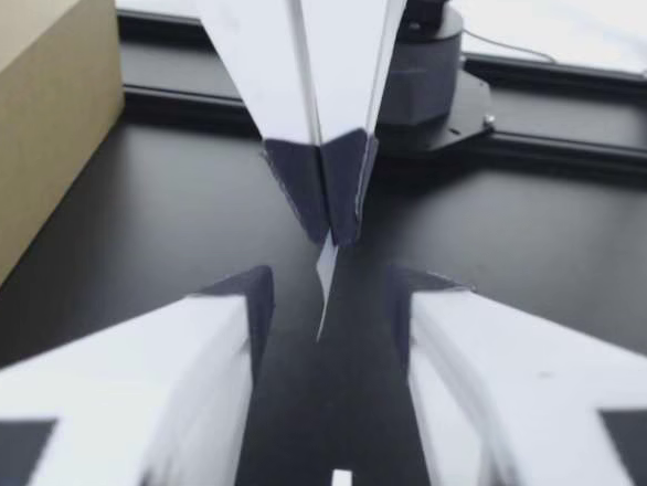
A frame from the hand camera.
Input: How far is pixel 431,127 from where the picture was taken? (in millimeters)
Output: 593
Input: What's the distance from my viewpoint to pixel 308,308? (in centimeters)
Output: 44.4
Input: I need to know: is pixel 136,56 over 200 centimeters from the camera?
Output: no
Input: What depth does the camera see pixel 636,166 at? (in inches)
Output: 23.6
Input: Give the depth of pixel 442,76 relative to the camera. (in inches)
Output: 22.7
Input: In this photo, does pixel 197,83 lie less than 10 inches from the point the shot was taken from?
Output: no
